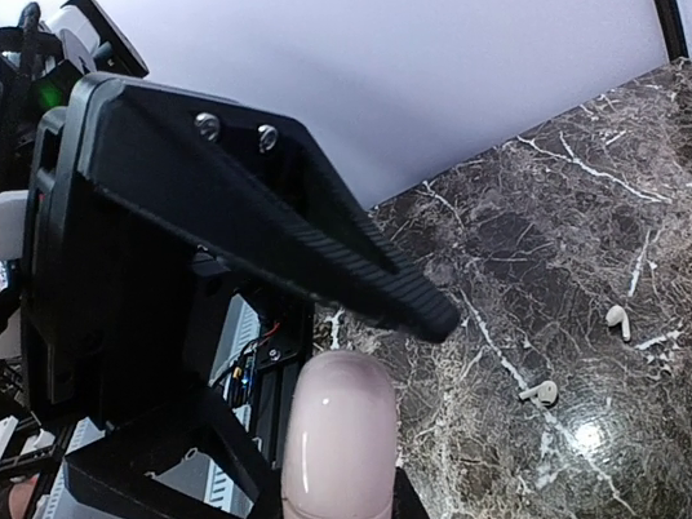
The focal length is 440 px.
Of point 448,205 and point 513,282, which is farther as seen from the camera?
point 448,205

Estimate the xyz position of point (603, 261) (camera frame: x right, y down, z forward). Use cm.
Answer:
(24.4, 0.2, 37.1)

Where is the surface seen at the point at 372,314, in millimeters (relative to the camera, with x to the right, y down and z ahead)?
(5, 9, 76)

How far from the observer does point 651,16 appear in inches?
21.92

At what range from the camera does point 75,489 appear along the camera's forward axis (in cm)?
10.6

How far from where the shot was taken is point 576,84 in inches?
24.63

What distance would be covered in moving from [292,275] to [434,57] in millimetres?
624

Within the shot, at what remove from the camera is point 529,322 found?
0.370m

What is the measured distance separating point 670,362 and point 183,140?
0.347m

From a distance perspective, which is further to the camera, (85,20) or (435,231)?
(435,231)

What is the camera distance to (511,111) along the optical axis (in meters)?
0.651

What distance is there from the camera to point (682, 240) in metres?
0.330

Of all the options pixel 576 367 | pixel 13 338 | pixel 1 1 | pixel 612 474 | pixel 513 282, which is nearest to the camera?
pixel 13 338

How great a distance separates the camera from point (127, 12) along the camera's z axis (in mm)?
534

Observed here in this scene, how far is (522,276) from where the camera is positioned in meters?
0.416

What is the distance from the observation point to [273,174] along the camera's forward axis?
110 mm

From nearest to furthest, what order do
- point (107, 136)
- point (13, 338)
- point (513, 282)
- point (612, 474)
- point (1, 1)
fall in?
1. point (107, 136)
2. point (13, 338)
3. point (612, 474)
4. point (513, 282)
5. point (1, 1)

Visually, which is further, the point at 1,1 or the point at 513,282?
the point at 1,1

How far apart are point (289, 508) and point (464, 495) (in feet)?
0.885

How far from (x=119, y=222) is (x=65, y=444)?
756mm

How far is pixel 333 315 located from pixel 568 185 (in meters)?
0.324

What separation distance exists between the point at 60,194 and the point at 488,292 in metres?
0.403

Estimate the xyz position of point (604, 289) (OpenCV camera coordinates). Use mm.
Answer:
(231, 27, 349)
